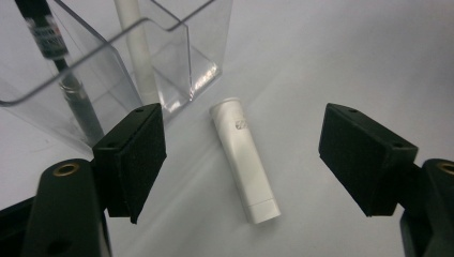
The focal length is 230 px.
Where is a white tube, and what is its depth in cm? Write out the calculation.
Location: (262, 211)
Edges: (222, 101), (265, 220)
Size in pixels = sqrt((265 - 222)^2 + (220 - 101)^2) = 127 px
True size: about 8.8 cm
Depth = focal length * true size / size in pixels = 230 * 8.8 / 127 = 15.9 cm
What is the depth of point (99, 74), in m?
0.098
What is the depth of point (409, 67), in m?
0.235
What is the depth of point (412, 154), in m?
0.068
